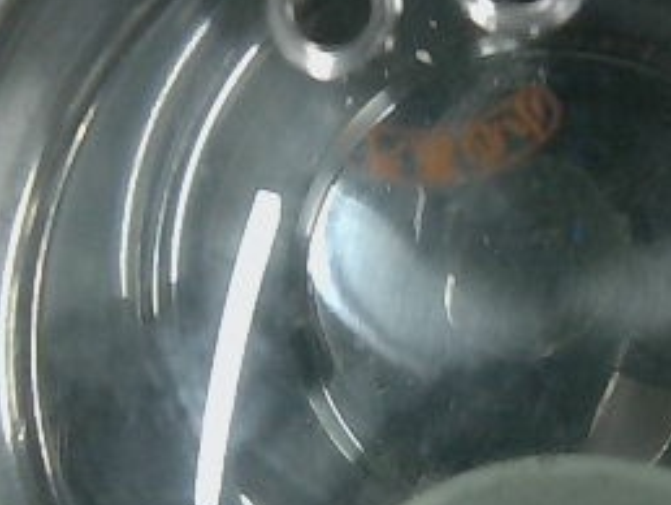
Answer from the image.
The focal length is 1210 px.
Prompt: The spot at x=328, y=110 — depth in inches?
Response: About 10.7 inches

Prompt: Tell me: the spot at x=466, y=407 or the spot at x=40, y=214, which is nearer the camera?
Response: The spot at x=40, y=214

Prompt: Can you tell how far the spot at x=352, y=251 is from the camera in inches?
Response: About 11.1 inches

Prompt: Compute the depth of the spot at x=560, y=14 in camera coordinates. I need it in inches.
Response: About 10.3 inches

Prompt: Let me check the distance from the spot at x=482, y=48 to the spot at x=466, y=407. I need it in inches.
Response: About 3.3 inches

